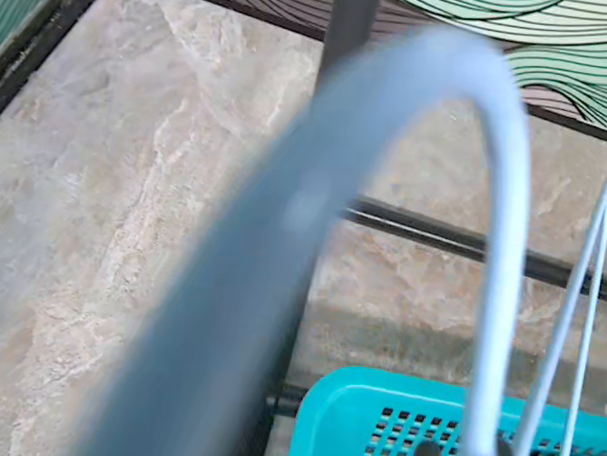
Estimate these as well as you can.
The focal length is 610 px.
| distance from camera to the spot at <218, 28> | 66.1 cm |
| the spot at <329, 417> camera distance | 38.2 cm |
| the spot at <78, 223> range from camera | 53.2 cm |
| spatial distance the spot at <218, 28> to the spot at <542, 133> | 36.9 cm |
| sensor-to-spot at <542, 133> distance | 65.0 cm |
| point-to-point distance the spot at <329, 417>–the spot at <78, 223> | 25.9 cm |
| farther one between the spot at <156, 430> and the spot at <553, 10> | the spot at <553, 10> |
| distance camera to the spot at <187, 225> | 54.3 cm |
